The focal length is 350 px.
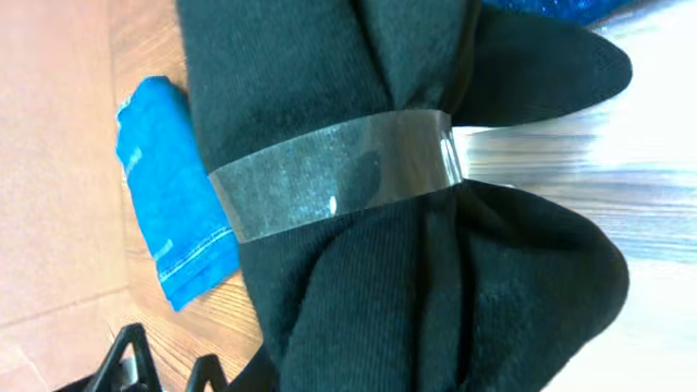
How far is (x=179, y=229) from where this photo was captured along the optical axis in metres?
0.479

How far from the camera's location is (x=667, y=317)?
0.212 meters

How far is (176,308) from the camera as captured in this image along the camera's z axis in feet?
1.655

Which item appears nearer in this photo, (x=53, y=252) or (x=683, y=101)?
(x=683, y=101)

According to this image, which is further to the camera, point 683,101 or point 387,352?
point 683,101

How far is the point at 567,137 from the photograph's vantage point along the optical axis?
0.775 feet

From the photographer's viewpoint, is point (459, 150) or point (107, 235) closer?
point (459, 150)

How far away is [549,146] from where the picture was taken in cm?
24.3

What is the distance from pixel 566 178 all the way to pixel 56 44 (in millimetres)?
850

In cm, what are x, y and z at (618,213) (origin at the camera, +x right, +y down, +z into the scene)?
(17.4, 1.2, 22.3)

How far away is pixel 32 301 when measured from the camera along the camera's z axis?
0.641 m

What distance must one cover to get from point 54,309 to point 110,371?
0.539m

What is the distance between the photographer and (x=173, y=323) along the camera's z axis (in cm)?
62.3

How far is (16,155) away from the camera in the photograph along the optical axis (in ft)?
2.029

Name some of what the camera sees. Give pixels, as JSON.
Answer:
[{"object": "clear glossy band", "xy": [339, 173]}]

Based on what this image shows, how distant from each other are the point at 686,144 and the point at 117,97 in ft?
2.797

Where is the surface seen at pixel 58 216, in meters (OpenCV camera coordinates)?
(-0.547, 0.041, 0.666)
